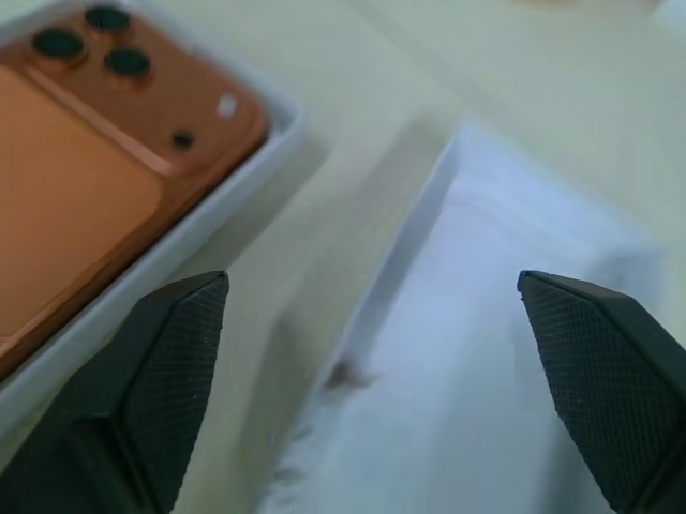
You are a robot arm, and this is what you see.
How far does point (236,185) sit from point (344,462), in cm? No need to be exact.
The 3D distance between point (344,462) and point (236,185) comes to 9 centimetres.
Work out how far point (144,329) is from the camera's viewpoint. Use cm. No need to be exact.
From where the picture was taken, point (144,329) is about 7 centimetres away.
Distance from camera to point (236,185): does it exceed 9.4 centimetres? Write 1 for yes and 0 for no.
1
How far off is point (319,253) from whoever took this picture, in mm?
Point (319,253) is at a depth of 145 millimetres.
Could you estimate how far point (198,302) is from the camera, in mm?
The camera sees point (198,302) at a depth of 81 millimetres.
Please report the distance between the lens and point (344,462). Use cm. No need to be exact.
Point (344,462) sits 11 centimetres from the camera.
